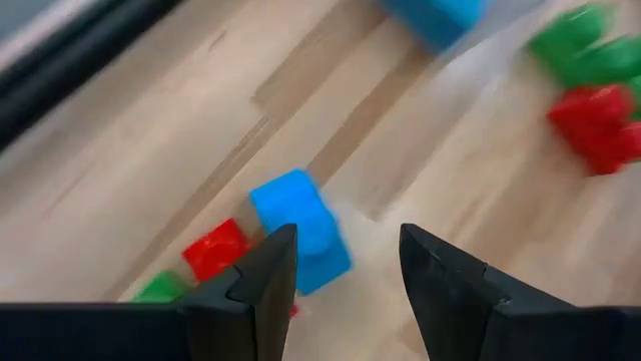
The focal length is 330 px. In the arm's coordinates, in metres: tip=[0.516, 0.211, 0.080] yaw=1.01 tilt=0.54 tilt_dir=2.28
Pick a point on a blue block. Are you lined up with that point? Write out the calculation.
Blue block: pixel (285, 200)
Where the gripper would land: (326, 239)
Gap right in the picture: about -0.020 m
Gap up in the picture: about 0.019 m
Picture right, in the arm's axes = (cos(yaw), sin(yaw)) = (cos(1.01), sin(1.01)) = (0.532, 0.847)
Picture up, in the arm's axes = (-sin(yaw), cos(yaw)) = (-0.847, 0.532)
Move = gap right * picture right + gap up * picture up = -0.020 * (0.532, 0.847) + 0.019 * (-0.847, 0.532) = (-0.027, -0.007) m
Target = tip + move = (0.516, 0.211) + (-0.027, -0.007) = (0.489, 0.204) m
Distance to move = sqrt((-0.027)^2 + (-0.007)^2) = 0.028 m
Lined up (within 0.02 m)? 0.028 >= 0.02, so no
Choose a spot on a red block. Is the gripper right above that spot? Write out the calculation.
Red block: pixel (216, 250)
Where the gripper would land: (326, 239)
Gap right in the picture: about -0.053 m
Gap up in the picture: about -0.005 m
Picture right, in the arm's axes = (cos(yaw), sin(yaw)) = (cos(1.01), sin(1.01)) = (0.532, 0.847)
Picture up, in the arm's axes = (-sin(yaw), cos(yaw)) = (-0.847, 0.532)
Move = gap right * picture right + gap up * picture up = -0.053 * (0.532, 0.847) + (-0.005) * (-0.847, 0.532) = (-0.024, -0.048) m
Target = tip + move = (0.516, 0.211) + (-0.024, -0.048) = (0.492, 0.163) m
Distance to move = sqrt((-0.024)^2 + (-0.048)^2) = 0.054 m
Lined up (within 0.02 m)? 0.054 >= 0.02, so no
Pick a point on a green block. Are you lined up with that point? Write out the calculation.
Green block: pixel (165, 289)
Where the gripper would land: (326, 239)
Gap right in the picture: about -0.078 m
Gap up in the picture: about -0.025 m
Picture right, in the arm's axes = (cos(yaw), sin(yaw)) = (cos(1.01), sin(1.01)) = (0.532, 0.847)
Picture up, in the arm's axes = (-sin(yaw), cos(yaw)) = (-0.847, 0.532)
Move = gap right * picture right + gap up * picture up = -0.078 * (0.532, 0.847) + (-0.025) * (-0.847, 0.532) = (-0.020, -0.079) m
Target = tip + move = (0.516, 0.211) + (-0.020, -0.079) = (0.496, 0.132) m
Distance to move = sqrt((-0.020)^2 + (-0.079)^2) = 0.081 m
Lined up (within 0.02 m)? 0.081 >= 0.02, so no
